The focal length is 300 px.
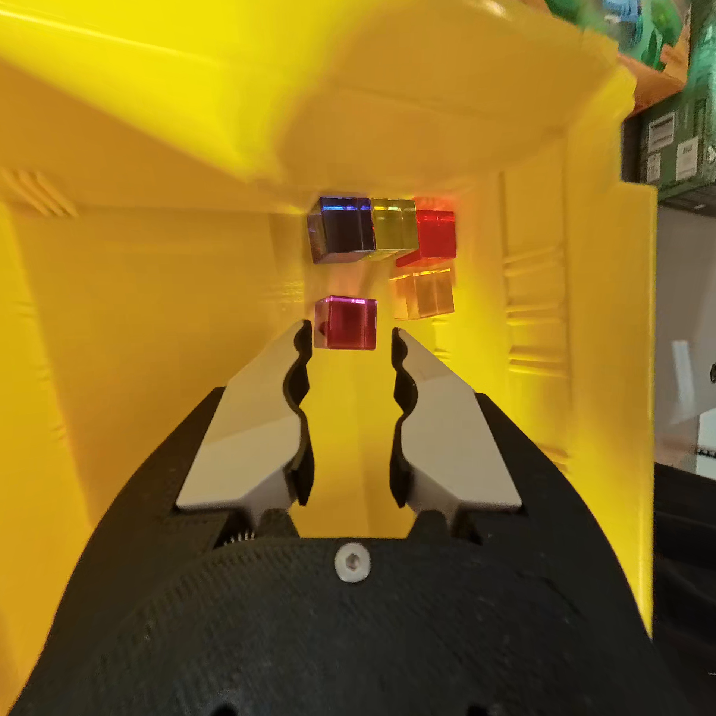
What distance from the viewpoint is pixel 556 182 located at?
11.9 cm

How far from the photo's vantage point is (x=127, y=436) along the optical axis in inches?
5.00

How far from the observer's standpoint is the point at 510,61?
7.9 centimetres

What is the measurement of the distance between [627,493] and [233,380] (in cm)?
15.4

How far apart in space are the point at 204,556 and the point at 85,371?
11.1 centimetres

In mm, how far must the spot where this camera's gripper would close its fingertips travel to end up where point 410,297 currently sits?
35

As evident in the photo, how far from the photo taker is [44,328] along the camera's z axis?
0.114m

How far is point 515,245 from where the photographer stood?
5.42 inches

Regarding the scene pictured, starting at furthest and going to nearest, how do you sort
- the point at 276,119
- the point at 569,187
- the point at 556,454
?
the point at 556,454, the point at 569,187, the point at 276,119

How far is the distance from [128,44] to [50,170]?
59 millimetres

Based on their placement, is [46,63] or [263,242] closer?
[46,63]

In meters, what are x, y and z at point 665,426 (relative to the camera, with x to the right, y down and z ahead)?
(0.466, 0.104, 0.455)

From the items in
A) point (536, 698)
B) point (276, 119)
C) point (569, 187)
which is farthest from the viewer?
point (569, 187)

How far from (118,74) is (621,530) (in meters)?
0.216

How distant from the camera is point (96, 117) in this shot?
3.07 inches

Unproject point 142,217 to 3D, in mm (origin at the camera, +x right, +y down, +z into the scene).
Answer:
(-89, -58, 124)

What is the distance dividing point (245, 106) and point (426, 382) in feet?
0.309

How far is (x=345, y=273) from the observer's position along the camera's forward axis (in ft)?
0.533

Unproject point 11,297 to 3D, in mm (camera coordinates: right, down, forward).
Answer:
(-120, -21, 104)

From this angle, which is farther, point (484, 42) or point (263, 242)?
point (263, 242)

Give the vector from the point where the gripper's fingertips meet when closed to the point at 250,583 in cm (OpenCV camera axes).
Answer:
(-1.7, 5.0, -10.5)

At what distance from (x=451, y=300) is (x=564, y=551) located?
0.128m

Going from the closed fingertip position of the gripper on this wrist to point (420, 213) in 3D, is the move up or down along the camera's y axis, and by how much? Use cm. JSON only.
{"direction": "up", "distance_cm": 5.8}

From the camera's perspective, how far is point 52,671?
42mm

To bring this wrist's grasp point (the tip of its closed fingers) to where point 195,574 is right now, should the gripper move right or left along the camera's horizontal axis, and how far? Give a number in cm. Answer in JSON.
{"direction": "left", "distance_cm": 2.6}

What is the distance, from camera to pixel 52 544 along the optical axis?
10.4cm
